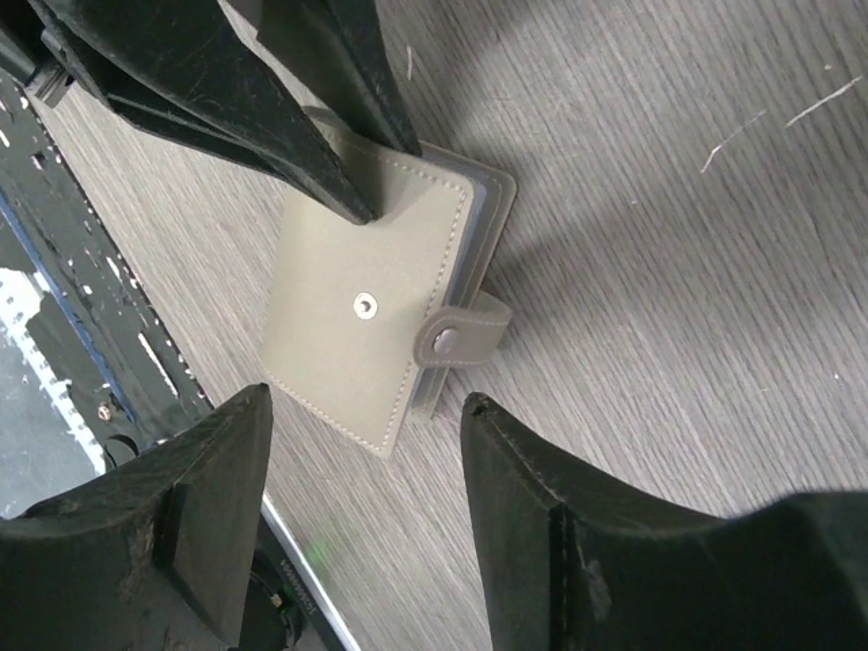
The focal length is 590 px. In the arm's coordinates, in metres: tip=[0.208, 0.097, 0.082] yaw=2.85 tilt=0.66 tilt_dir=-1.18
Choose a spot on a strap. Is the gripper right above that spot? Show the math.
Strap: at (460, 332)
Spot straight below the gripper: (417, 353)
Gap right in the picture: about 0.010 m
Gap up in the picture: about 0.005 m
Picture right, in the arm's axes = (cos(yaw), sin(yaw)) = (cos(2.85), sin(2.85)) = (-0.958, 0.287)
Picture up, in the arm's axes = (-sin(yaw), cos(yaw)) = (-0.287, -0.958)
Move = gap right * picture right + gap up * picture up = 0.010 * (-0.958, 0.287) + 0.005 * (-0.287, -0.958) = (-0.011, -0.002) m
New position = tip + move = (0.208, 0.097) + (-0.011, -0.002) = (0.197, 0.095) m
Distance to move = sqrt((-0.011)^2 + (-0.002)^2) = 0.011 m
Lined up (within 0.02 m)? 0.011 < 0.02, so yes
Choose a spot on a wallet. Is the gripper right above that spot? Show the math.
Wallet: at (384, 318)
Spot straight below the gripper: (417, 353)
Gap right in the picture: about -0.015 m
Gap up in the picture: about 0.006 m
Picture right, in the arm's axes = (cos(yaw), sin(yaw)) = (cos(2.85), sin(2.85)) = (-0.958, 0.287)
Picture up, in the arm's axes = (-sin(yaw), cos(yaw)) = (-0.287, -0.958)
Move = gap right * picture right + gap up * picture up = -0.015 * (-0.958, 0.287) + 0.006 * (-0.287, -0.958) = (0.013, -0.010) m
New position = tip + move = (0.208, 0.097) + (0.013, -0.010) = (0.221, 0.087) m
Distance to move = sqrt(0.013^2 + (-0.010)^2) = 0.016 m
Lined up (within 0.02 m)? 0.016 < 0.02, so yes
